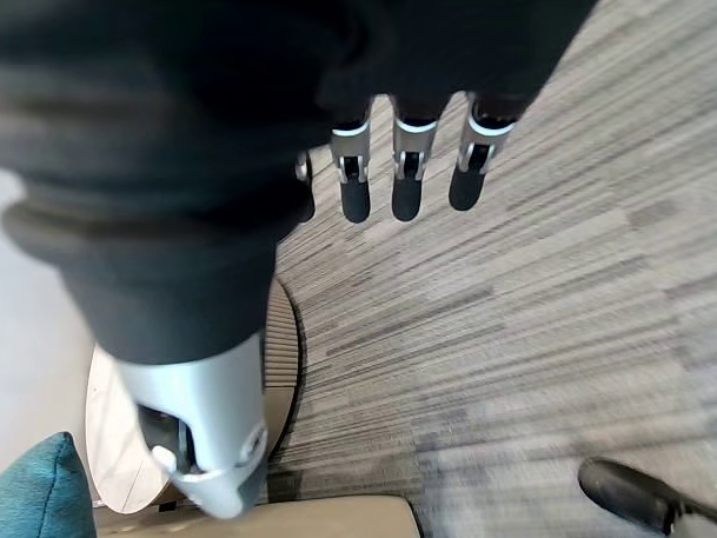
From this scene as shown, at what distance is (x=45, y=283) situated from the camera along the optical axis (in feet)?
3.513

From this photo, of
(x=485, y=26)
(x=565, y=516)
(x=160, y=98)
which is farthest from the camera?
(x=565, y=516)

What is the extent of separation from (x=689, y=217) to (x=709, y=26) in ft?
0.948

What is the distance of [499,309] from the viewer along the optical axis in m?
0.644

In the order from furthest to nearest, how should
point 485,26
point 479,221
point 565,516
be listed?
point 479,221, point 565,516, point 485,26

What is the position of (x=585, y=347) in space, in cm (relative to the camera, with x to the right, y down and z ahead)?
(33.4, 11.7, 56.4)

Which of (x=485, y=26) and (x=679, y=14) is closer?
(x=485, y=26)

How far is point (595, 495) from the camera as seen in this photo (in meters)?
0.499

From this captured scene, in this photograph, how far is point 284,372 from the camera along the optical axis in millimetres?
845

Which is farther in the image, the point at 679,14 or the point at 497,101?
the point at 679,14

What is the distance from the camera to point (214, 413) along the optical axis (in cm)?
6.1

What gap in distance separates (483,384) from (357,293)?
324mm

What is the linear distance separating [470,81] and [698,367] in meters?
0.607

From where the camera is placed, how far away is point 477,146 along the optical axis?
0.147 m

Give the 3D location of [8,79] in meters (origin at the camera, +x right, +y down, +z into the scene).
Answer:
(-0.036, -0.019, 0.037)

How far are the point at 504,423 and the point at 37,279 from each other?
1298 millimetres

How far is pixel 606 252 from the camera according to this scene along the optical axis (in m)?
0.576

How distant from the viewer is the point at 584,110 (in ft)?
2.099

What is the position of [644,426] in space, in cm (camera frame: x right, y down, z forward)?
(38.1, 21.1, 50.7)

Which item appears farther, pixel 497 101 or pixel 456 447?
pixel 456 447

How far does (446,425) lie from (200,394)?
67.3cm

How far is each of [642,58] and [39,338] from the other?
1477 millimetres

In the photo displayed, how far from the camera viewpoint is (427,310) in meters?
0.722
